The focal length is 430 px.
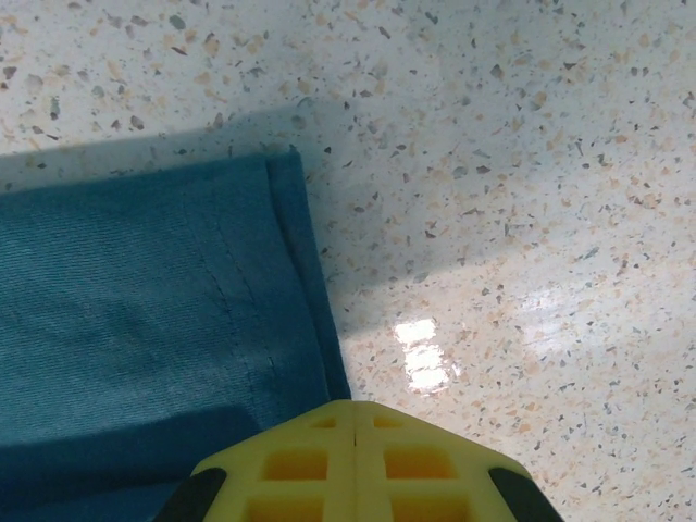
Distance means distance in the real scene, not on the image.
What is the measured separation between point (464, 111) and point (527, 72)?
1.9cm

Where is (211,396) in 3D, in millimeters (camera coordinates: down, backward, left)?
(35, -112, 37)

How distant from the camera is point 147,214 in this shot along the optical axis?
0.096 meters

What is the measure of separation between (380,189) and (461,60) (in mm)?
38

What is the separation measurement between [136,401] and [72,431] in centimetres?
1.9

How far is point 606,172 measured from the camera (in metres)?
0.119

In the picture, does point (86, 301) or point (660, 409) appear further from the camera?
point (660, 409)

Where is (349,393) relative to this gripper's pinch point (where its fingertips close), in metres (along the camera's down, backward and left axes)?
(0.003, -0.033, 0.001)

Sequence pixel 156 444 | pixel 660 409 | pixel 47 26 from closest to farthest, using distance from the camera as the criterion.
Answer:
pixel 47 26 → pixel 156 444 → pixel 660 409

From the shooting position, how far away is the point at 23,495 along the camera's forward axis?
0.115m

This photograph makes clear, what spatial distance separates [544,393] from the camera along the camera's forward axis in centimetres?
14.1

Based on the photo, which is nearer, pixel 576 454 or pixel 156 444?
pixel 156 444

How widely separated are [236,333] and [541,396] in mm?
102

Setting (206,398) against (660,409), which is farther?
(660,409)

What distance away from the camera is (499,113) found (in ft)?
0.362

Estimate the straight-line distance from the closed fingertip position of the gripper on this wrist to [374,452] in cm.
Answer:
2.6

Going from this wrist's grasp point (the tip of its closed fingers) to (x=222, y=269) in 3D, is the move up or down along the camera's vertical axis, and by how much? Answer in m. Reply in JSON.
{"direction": "up", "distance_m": 0.034}

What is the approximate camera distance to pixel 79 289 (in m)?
0.099

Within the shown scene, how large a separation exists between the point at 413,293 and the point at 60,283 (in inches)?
3.51

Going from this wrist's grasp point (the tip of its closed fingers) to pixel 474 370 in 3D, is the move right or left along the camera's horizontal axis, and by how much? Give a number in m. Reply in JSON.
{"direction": "right", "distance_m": 0.038}

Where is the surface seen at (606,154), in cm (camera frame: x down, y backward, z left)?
(-3.1, -11.8, -7.2)

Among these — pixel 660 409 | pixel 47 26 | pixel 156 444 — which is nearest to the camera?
pixel 47 26

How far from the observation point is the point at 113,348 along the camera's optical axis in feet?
0.344

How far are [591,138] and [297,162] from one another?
8.0cm

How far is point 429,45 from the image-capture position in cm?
10.3

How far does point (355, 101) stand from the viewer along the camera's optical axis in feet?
0.343

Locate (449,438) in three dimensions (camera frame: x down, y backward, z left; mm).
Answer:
(29, -72, -17)
